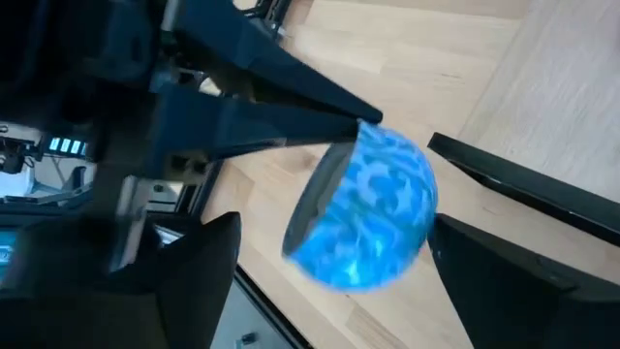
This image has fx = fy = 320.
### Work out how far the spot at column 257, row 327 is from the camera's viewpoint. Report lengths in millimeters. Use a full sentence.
From where the picture was taken, the spot at column 257, row 327 is about 501 millimeters away.

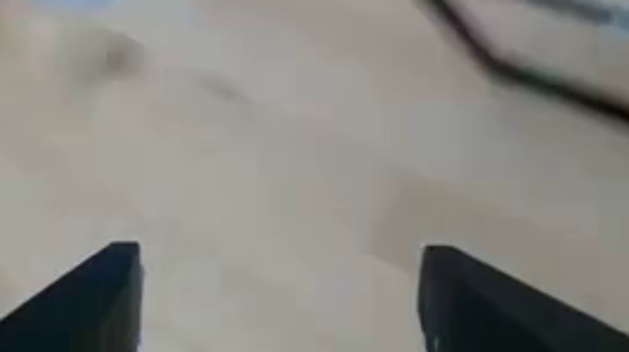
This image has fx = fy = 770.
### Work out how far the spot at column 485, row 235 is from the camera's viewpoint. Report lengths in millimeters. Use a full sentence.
From where the picture was taken, the spot at column 485, row 235 is about 374 millimeters away.

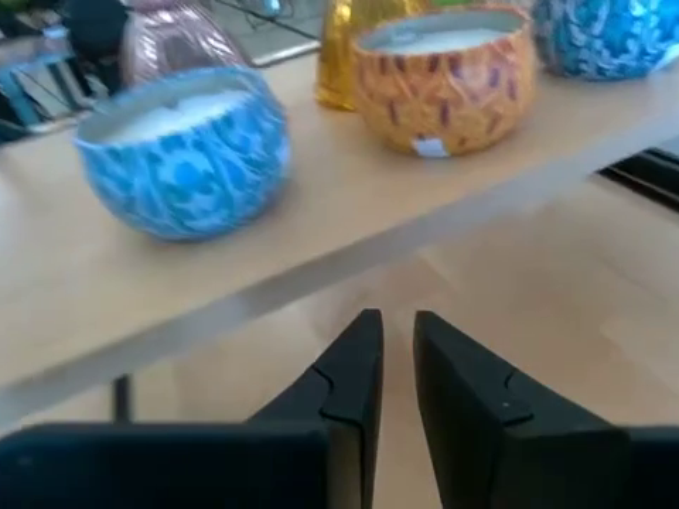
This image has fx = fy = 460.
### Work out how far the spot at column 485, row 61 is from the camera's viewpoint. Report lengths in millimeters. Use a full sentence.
From where the picture was taken, the spot at column 485, row 61 is about 130 millimeters away.

